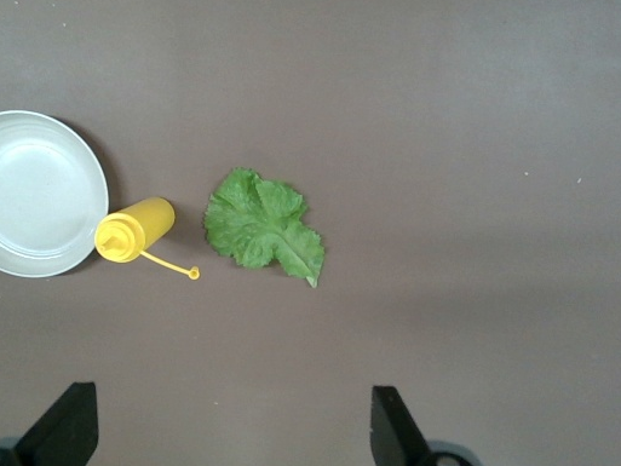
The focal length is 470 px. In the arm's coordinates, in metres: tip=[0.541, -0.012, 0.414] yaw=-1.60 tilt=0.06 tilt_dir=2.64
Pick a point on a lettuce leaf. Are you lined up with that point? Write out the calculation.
Lettuce leaf: at (265, 226)
Where the gripper would land: (265, 219)
Gap right in the picture: about 0.000 m
Gap up in the picture: about -0.009 m
Picture right, in the arm's axes = (cos(yaw), sin(yaw)) = (cos(-1.60), sin(-1.60)) = (-0.029, -1.000)
Picture up, in the arm's axes = (-sin(yaw), cos(yaw)) = (1.000, -0.029)
Move = gap right * picture right + gap up * picture up = 0.000 * (-0.029, -1.000) + (-0.009) * (1.000, -0.029) = (-0.009, 0.000) m
Goal = tip + move = (0.541, -0.012) + (-0.009, 0.000) = (0.532, -0.012) m
Length of the move = sqrt((-0.009)^2 + 0.000^2) = 0.009 m
Lined up (within 0.02 m)? 0.009 < 0.02, so yes
